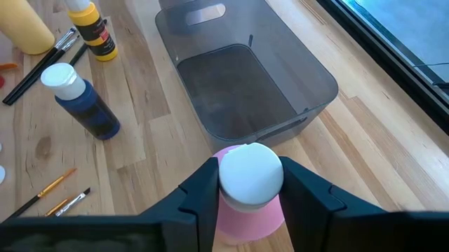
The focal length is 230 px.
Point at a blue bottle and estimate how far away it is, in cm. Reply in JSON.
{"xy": [77, 96], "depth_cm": 21.0}
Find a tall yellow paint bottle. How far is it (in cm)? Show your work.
Location: (83, 12)
Opposite edges: (80, 34), (103, 21)
Span in pixels = √((103 − 80)² + (34 − 21)²) = 26 px
Real span ≈ 3.3 cm
Distance = focal length × real span / span in pixels = 230 × 3.3 / 26 = 29.2 cm
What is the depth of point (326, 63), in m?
0.348
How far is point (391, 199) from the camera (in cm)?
25.1
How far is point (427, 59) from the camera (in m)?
1.575
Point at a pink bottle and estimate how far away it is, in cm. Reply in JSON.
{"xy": [250, 219], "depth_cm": 10.5}
